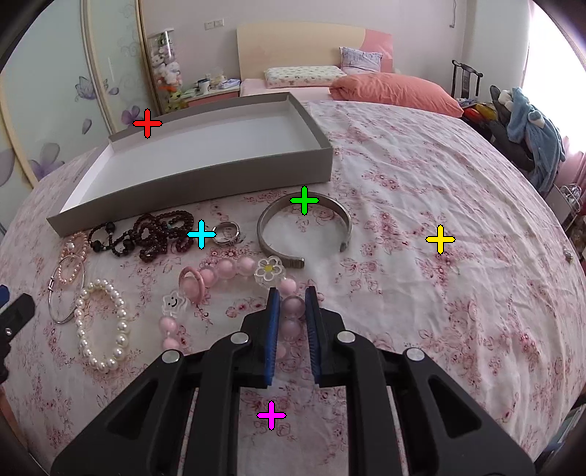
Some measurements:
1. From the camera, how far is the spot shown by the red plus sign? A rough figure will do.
11 in
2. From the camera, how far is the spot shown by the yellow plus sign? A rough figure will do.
6 in
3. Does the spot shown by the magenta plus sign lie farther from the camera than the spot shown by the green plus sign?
no
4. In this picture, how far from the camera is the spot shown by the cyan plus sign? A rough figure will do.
6 in
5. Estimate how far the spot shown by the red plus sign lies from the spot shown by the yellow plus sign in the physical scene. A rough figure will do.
16 in
